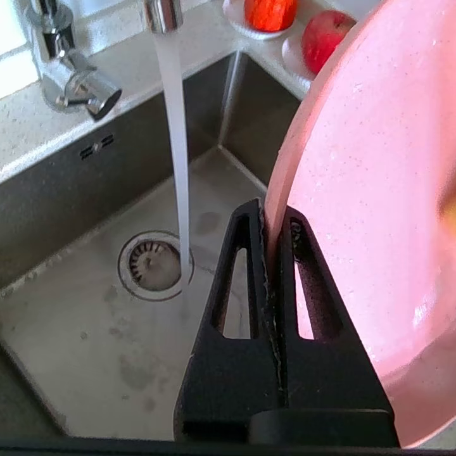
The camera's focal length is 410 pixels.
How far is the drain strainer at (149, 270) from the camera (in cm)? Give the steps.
True size ≈ 11.3 cm
Opposite edges: (147, 231), (151, 300)
Size in the image = √((151 - 147)² + (300 - 231)²) = 69 px
Depth = focal length · true size / size in the image = 410 · 11.3 / 69 = 67.1 cm
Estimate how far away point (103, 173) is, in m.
0.57
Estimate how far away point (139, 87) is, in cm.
52.8
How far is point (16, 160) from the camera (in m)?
0.46
